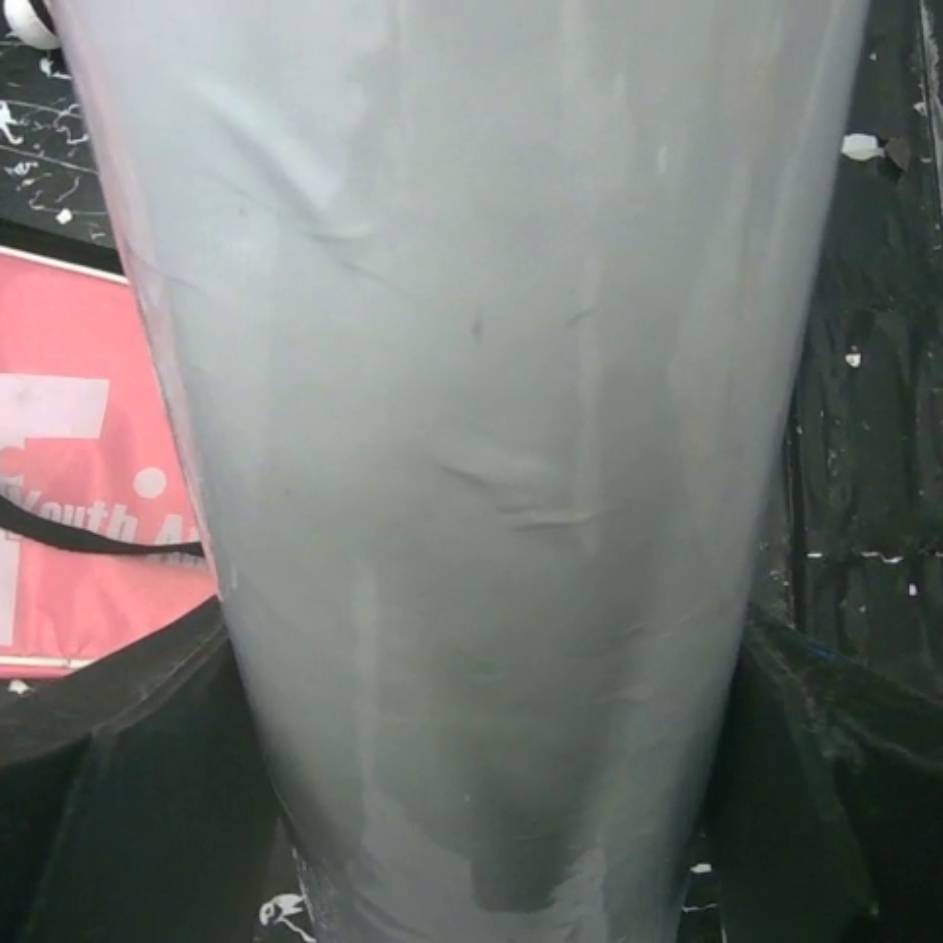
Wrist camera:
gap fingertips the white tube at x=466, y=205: 9.7 centimeters
